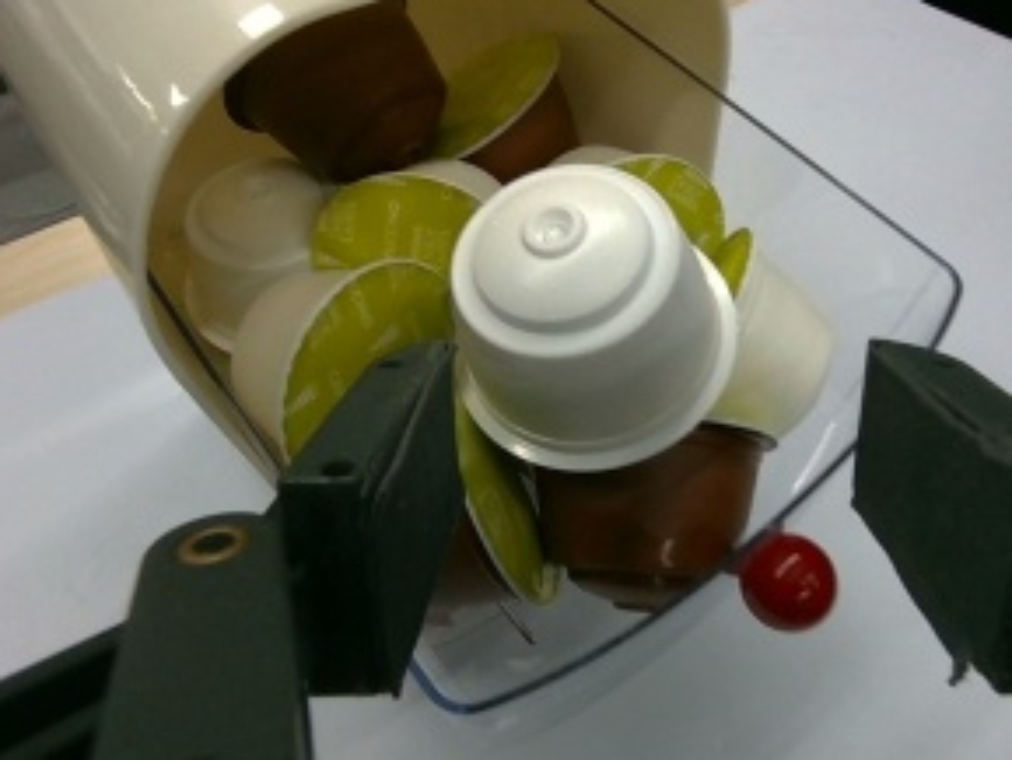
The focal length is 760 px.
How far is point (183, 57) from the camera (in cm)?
10.6
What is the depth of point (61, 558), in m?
0.28
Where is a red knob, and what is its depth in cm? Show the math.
Location: (789, 583)
Endpoints: (753, 547), (825, 618)
Apparent span = √((825 − 753)² + (618 − 547)²) = 101 px
Actual span ≈ 1.7 cm
Distance from the camera = focal length × actual span / apparent span = 760 × 1.7 / 101 = 12.8 cm
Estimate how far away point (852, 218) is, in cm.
39.0
